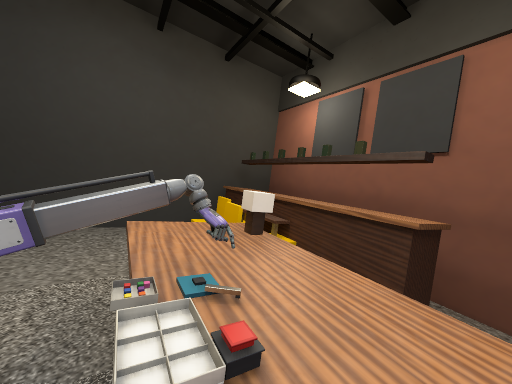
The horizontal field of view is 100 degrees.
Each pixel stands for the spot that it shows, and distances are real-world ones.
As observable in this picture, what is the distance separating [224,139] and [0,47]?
3.69 meters

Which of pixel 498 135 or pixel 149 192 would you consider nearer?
pixel 149 192

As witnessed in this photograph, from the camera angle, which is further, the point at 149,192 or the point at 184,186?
the point at 184,186

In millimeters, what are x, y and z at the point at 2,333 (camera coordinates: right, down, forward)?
(-1657, 925, 1409)

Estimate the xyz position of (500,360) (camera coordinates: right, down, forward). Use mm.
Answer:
(731, 504, 645)

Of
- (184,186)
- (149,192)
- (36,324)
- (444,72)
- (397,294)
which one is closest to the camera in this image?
(149,192)

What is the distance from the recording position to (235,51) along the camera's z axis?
4470 millimetres

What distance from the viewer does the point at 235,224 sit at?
2144 mm

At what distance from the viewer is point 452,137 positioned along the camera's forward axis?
8.923ft

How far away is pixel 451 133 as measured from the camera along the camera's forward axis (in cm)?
270.3

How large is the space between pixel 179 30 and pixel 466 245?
19.364 ft

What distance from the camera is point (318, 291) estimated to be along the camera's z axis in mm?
936

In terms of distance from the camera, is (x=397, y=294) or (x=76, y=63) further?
(x=76, y=63)

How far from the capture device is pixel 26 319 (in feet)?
5.10

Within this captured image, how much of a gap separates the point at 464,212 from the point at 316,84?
289.7cm

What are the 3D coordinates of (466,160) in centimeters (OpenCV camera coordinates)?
(252.8, -37.8, 258.9)

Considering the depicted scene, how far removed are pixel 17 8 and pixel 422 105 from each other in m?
6.04

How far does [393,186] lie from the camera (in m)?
3.25

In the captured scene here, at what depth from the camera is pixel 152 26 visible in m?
4.13

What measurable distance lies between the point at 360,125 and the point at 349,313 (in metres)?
3.73

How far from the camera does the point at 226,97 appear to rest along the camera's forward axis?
504.5 cm

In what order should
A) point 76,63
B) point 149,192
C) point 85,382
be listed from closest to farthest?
point 149,192 → point 85,382 → point 76,63

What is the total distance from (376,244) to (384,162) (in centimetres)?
92.6
